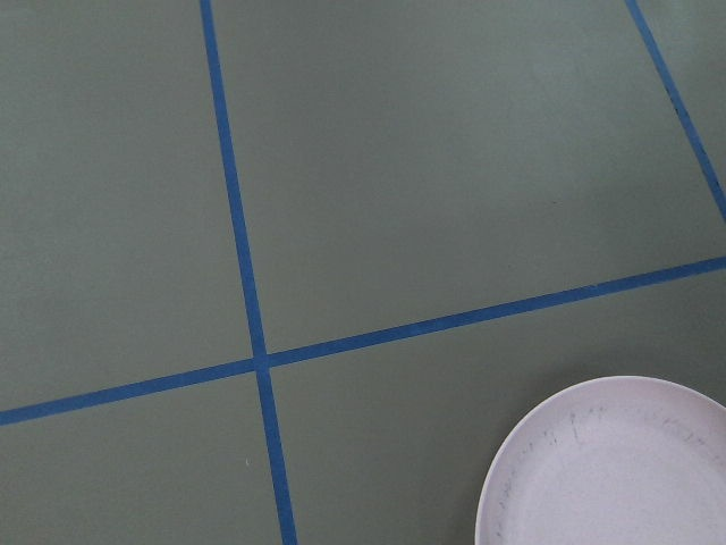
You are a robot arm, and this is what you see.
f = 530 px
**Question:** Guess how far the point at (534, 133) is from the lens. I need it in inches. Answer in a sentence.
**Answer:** From the viewpoint of this photo, the point at (534, 133) is 18.1 in away.

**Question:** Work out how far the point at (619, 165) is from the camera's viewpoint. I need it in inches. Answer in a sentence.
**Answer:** From the viewpoint of this photo, the point at (619, 165) is 17.8 in away.

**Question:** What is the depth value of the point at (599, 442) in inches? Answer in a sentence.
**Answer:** The camera is separated from the point at (599, 442) by 15.1 in.

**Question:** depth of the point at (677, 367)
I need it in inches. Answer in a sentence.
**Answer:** The point at (677, 367) has a depth from the camera of 16.0 in.

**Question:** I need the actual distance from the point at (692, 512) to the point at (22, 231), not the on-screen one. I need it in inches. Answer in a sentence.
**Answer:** Between the point at (692, 512) and the point at (22, 231), the distance is 21.6 in.

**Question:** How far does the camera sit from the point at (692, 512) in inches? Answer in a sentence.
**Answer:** The depth of the point at (692, 512) is 14.7 in.

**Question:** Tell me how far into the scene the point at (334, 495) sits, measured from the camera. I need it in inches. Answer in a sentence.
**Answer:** The point at (334, 495) has a depth from the camera of 14.6 in.

